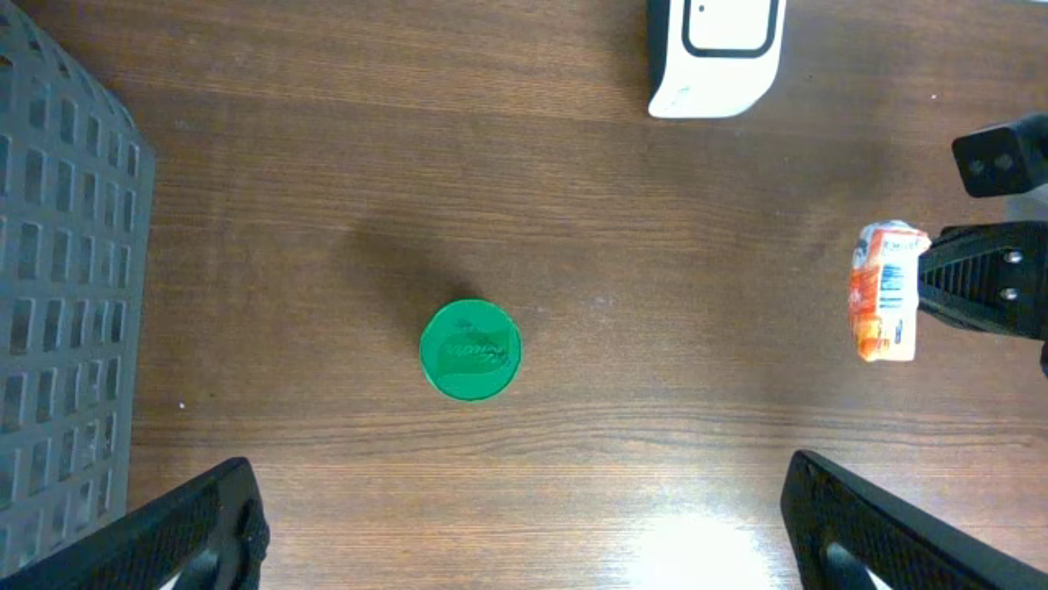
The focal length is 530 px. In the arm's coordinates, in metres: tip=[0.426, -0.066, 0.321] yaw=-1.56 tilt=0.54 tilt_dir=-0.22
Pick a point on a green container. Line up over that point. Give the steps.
Green container: at (470, 346)
Where the gripper would land: (470, 373)
Error right in the image ≈ 0.000 m
Error up in the image ≈ 0.017 m
Image right, in the arm's axes = (cos(yaw), sin(yaw)) = (cos(-1.56), sin(-1.56)) = (0.011, -1.000)
Image up, in the arm's axes = (-sin(yaw), cos(yaw)) = (1.000, 0.011)
Move = error right × image right + error up × image up = 0.000 × (0.011, -1.000) + 0.017 × (1.000, 0.011) = (0.017, 0.000) m
Goal = tip + move = (0.426, -0.066) + (0.017, 0.000) = (0.443, -0.066) m
Distance to move = √(0.017² + 0.000²) = 0.017 m
Lined up before the move (within 0.02 m)? 0.017 < 0.02, so yes
